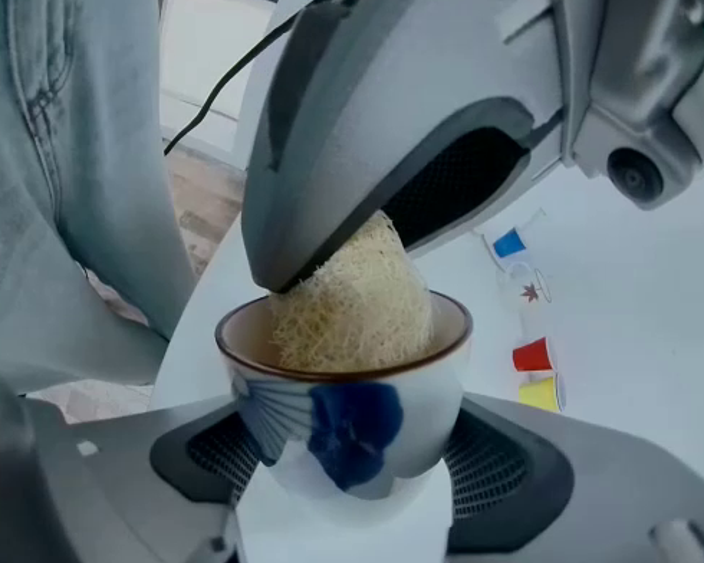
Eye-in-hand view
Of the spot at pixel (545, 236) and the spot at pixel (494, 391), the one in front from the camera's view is the spot at pixel (494, 391).
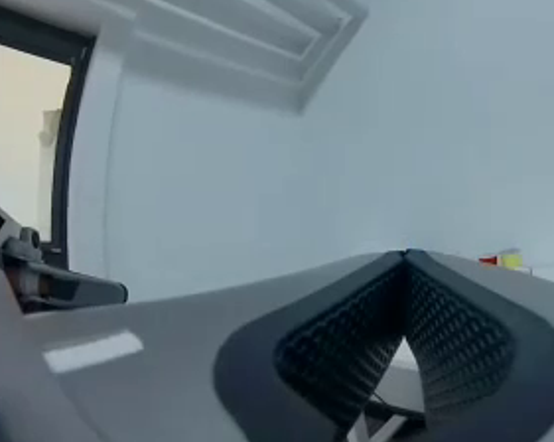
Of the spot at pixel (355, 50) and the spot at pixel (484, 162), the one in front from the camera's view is the spot at pixel (484, 162).
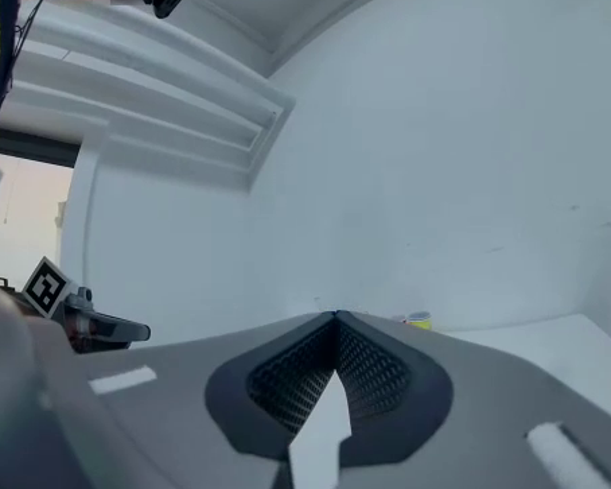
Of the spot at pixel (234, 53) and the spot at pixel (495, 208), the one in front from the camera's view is the spot at pixel (495, 208).
